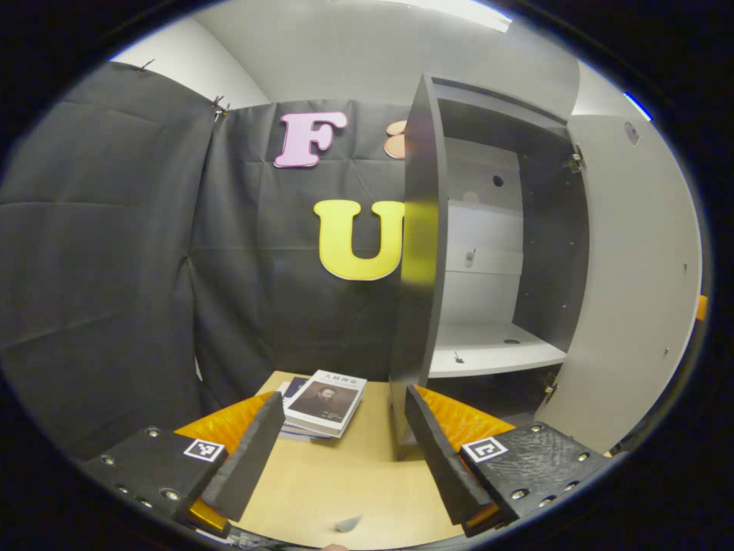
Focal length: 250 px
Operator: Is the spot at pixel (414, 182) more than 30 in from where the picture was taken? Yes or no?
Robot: No.
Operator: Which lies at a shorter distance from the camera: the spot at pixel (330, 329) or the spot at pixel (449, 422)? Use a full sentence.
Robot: Looking at the spot at pixel (330, 329) and the spot at pixel (449, 422), what sits nearer the lens is the spot at pixel (449, 422).
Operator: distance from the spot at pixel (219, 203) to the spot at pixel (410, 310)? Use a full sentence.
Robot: Measured point to point, the spot at pixel (219, 203) and the spot at pixel (410, 310) are 40.5 in apart.
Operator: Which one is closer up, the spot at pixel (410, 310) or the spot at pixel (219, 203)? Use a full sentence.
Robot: Out of the spot at pixel (410, 310) and the spot at pixel (219, 203), closest to the camera is the spot at pixel (410, 310).
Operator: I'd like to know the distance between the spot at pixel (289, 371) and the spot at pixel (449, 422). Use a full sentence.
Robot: The vector from the spot at pixel (289, 371) to the spot at pixel (449, 422) has a length of 44.2 in.
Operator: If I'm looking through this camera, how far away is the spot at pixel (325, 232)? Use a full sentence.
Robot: The spot at pixel (325, 232) has a depth from the camera of 40.1 in.
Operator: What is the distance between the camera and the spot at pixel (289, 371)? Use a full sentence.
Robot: The range from the camera to the spot at pixel (289, 371) is 41.3 in.
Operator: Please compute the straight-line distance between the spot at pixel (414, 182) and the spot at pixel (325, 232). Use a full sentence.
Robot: The distance of the spot at pixel (414, 182) from the spot at pixel (325, 232) is about 19.4 in.
